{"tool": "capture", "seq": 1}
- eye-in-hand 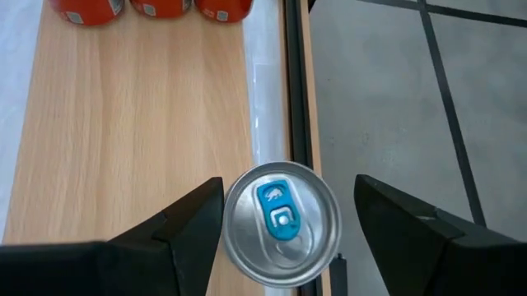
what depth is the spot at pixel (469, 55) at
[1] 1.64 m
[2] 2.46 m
1

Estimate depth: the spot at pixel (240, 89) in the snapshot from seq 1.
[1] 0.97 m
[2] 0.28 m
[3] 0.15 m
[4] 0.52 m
2

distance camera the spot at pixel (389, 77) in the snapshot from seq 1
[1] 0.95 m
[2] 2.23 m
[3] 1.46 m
3

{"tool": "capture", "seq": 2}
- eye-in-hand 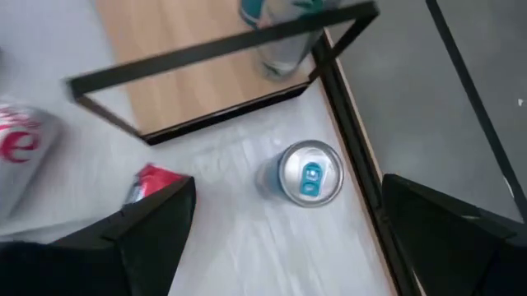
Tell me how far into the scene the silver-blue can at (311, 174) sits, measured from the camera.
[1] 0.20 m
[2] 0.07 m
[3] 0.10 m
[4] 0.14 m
1

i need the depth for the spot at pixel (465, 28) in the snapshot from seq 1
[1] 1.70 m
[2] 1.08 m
1

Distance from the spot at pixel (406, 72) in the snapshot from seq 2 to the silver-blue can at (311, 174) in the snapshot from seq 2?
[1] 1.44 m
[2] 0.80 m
1

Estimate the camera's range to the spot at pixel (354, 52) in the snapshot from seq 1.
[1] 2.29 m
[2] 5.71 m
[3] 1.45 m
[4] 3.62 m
3

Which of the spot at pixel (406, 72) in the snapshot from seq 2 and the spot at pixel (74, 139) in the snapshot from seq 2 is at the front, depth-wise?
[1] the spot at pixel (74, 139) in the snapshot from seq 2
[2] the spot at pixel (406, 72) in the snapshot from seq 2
1

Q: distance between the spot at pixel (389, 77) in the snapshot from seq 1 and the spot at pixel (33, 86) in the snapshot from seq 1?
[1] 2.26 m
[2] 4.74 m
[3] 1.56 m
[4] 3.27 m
3

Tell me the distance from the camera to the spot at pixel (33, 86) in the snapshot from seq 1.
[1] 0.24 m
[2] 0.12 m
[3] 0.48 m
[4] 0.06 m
1

